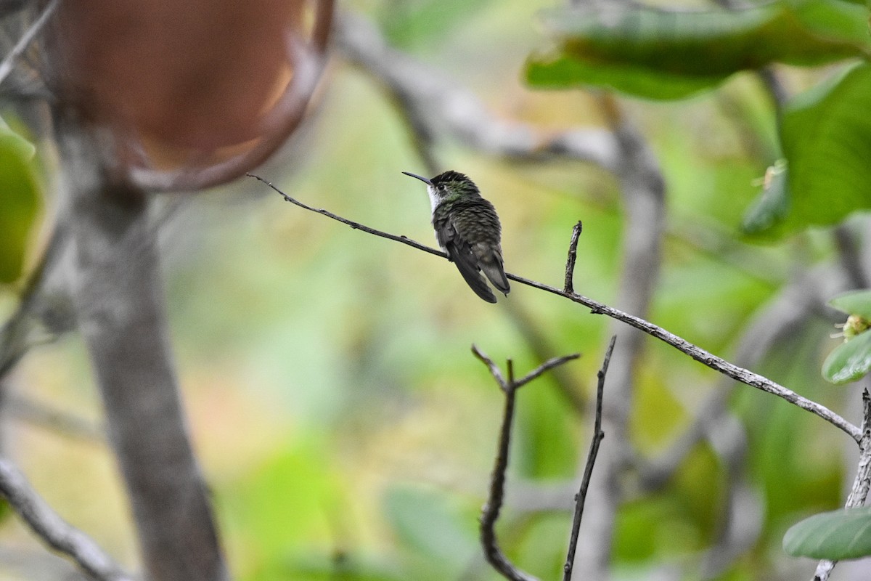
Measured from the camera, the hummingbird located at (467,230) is 33.1 inches away.
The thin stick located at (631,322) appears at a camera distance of 26.9 inches.
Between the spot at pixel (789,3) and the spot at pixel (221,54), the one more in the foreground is the spot at pixel (789,3).
